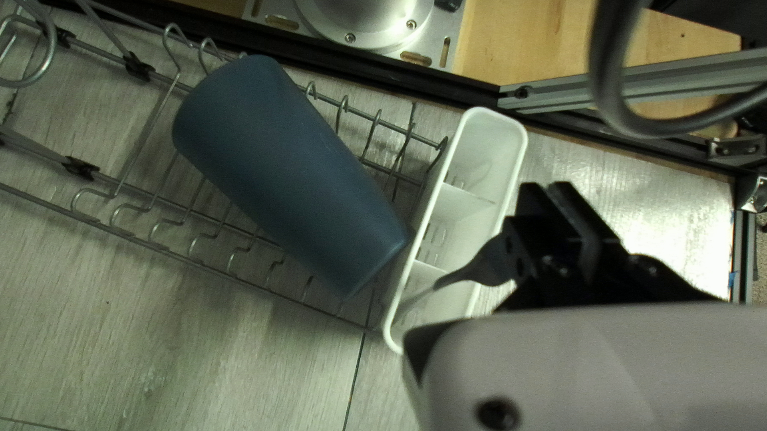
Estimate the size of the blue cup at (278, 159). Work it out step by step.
Actual size ~ 14.9 cm
Edges: (202, 80), (381, 267)
Size in the image = sqrt((381 - 202)**2 + (267 - 80)**2) = 259 px
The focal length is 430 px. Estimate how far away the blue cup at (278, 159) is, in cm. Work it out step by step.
Depth = focal length * actual size / size in the image = 430 * 14.9 / 259 = 24.7 cm
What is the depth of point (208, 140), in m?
0.249
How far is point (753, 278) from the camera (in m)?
0.388
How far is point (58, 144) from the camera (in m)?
0.334
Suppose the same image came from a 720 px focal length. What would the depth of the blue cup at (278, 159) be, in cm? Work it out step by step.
Depth = focal length * actual size / size in the image = 720 * 14.9 / 259 = 41.4 cm
